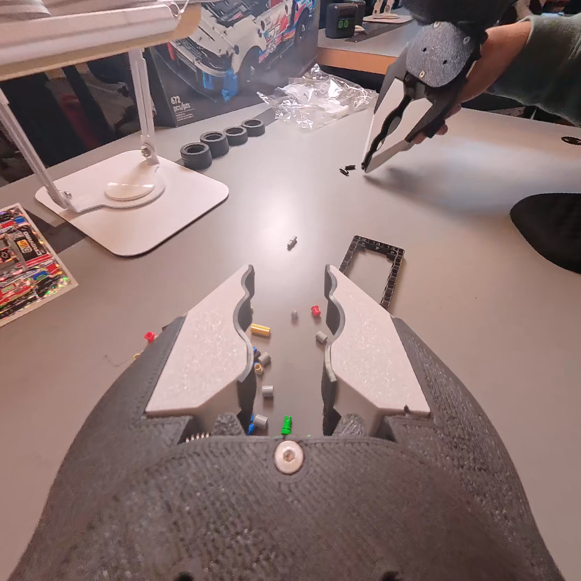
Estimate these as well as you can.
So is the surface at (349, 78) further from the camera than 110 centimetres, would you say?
no
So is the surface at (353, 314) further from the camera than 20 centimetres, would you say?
no
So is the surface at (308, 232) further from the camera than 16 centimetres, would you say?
yes
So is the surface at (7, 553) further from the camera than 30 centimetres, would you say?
no
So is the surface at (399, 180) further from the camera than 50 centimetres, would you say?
no
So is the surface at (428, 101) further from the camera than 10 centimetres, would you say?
yes
